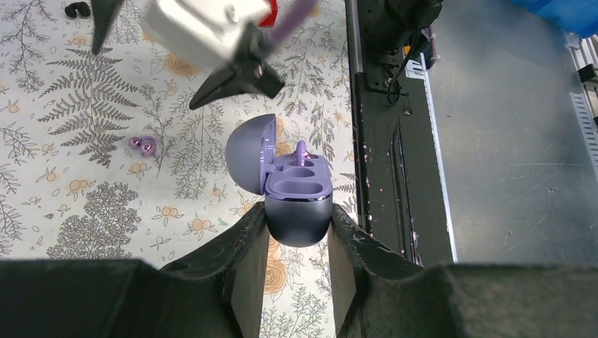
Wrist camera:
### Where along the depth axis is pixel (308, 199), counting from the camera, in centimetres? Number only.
11.4

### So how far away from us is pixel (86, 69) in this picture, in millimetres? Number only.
368

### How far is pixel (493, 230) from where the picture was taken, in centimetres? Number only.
44.9

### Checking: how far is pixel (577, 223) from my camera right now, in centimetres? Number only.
49.9

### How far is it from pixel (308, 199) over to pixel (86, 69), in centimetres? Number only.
38.3

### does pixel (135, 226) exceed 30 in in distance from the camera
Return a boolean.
false

